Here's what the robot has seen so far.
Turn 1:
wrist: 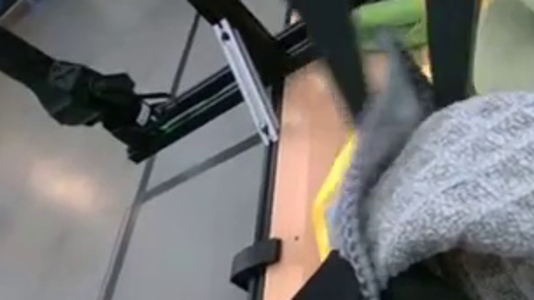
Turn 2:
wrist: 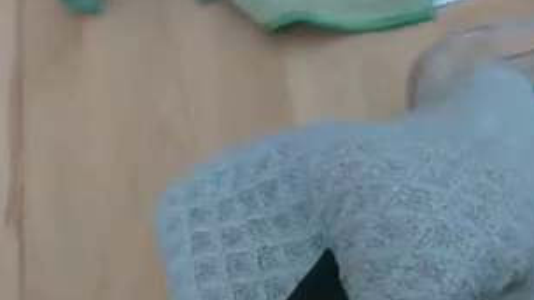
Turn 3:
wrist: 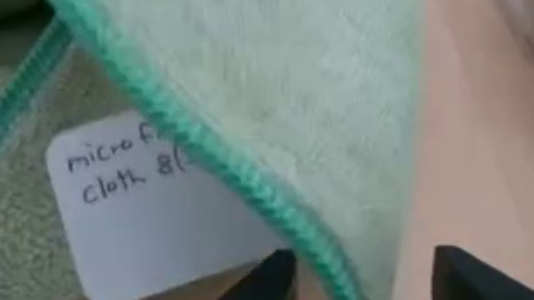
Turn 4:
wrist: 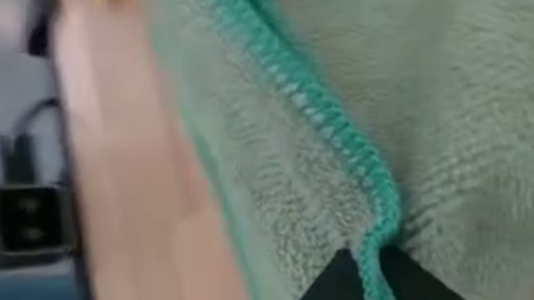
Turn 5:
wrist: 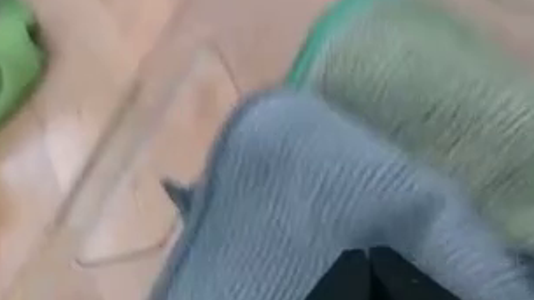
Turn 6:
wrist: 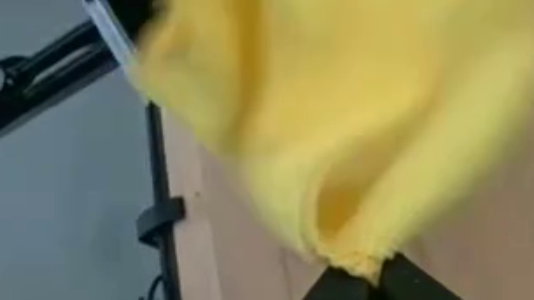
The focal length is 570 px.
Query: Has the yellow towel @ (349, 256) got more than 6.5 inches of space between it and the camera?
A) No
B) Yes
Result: A
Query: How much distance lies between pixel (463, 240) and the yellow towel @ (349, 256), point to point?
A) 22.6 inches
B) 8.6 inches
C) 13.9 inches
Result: C
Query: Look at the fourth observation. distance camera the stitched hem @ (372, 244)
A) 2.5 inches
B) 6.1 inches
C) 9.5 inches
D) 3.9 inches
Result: D
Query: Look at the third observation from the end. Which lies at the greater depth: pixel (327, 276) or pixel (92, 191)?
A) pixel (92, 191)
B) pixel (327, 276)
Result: A
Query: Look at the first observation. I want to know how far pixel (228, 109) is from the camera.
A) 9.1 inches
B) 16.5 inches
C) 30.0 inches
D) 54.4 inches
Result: C
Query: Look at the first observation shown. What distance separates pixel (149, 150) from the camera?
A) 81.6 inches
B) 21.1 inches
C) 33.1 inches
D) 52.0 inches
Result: C
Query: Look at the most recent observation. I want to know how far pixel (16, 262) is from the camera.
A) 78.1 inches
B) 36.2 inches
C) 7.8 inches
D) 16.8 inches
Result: A
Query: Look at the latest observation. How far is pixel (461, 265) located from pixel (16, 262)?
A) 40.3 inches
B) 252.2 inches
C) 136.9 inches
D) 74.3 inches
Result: D
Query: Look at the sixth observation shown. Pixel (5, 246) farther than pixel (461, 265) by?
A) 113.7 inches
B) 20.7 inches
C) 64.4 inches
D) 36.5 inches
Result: C
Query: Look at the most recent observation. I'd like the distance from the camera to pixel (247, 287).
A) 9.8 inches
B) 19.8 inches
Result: B
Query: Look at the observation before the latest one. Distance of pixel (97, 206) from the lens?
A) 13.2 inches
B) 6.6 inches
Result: A
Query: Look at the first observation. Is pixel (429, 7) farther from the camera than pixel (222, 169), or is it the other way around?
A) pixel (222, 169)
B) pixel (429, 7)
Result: A
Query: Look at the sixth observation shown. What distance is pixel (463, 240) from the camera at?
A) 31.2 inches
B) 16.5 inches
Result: B
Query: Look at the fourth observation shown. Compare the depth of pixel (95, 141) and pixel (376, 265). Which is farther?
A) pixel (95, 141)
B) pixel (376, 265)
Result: A
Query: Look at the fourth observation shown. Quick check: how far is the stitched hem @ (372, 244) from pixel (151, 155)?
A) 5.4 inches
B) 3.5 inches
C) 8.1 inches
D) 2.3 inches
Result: C
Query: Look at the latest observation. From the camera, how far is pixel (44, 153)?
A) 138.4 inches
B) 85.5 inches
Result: B
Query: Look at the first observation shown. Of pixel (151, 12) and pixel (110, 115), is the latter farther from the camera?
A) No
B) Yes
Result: A
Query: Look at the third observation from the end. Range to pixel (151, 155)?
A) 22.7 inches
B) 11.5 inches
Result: B
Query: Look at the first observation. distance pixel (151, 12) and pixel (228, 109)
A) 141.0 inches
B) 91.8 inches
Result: A
